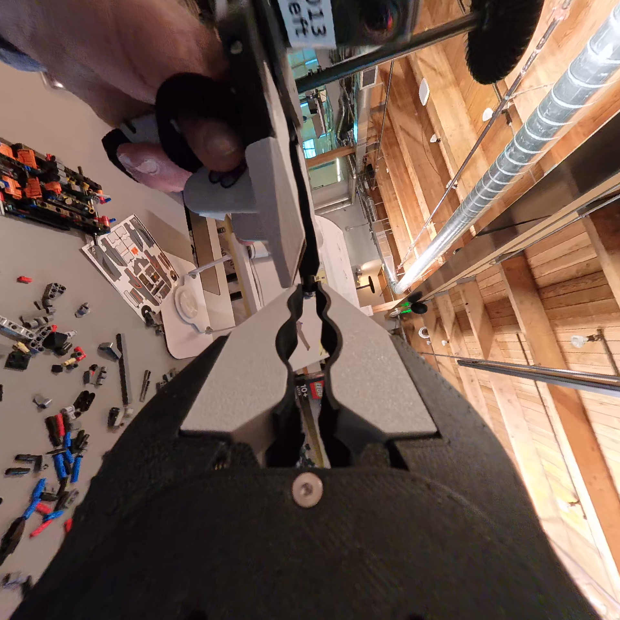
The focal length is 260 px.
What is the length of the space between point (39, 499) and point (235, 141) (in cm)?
36.8

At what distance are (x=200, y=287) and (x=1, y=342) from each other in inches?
15.91

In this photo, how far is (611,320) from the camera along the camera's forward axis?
2.411 metres

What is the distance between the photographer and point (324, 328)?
10.8cm

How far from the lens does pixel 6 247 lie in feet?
0.916

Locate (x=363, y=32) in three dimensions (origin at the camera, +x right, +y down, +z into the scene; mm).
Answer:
(31, -162, 152)

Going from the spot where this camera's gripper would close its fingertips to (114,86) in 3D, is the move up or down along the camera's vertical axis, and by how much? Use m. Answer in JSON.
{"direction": "up", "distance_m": 0.105}

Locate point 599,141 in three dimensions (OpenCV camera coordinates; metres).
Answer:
(1.345, -0.780, 1.207)

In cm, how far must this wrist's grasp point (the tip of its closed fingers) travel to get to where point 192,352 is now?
48.6

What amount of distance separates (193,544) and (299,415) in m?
0.488

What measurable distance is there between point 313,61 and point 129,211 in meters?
5.402

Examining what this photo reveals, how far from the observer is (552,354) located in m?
3.067

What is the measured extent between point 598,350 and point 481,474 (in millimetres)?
3852

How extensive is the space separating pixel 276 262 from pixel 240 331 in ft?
0.142

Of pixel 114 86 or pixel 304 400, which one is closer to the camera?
pixel 114 86

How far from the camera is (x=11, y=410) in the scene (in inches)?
9.86

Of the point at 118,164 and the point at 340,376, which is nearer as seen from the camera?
the point at 340,376

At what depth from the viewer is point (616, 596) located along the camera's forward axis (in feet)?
9.759

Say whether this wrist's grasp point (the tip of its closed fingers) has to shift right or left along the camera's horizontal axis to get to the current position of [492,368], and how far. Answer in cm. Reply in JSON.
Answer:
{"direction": "right", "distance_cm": 269.8}

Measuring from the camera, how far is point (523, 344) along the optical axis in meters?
3.703

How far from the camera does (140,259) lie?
47.1 centimetres

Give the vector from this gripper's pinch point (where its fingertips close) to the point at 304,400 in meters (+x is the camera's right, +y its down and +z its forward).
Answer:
(-0.013, 0.232, 0.469)

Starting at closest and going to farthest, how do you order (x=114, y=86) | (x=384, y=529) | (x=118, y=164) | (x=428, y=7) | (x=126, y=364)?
1. (x=384, y=529)
2. (x=114, y=86)
3. (x=118, y=164)
4. (x=126, y=364)
5. (x=428, y=7)

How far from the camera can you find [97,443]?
321mm

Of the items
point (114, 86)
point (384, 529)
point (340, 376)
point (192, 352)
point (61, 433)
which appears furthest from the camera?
point (192, 352)

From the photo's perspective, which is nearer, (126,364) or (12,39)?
(12,39)

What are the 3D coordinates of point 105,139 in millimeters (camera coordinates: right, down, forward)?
(-128, -107, 162)
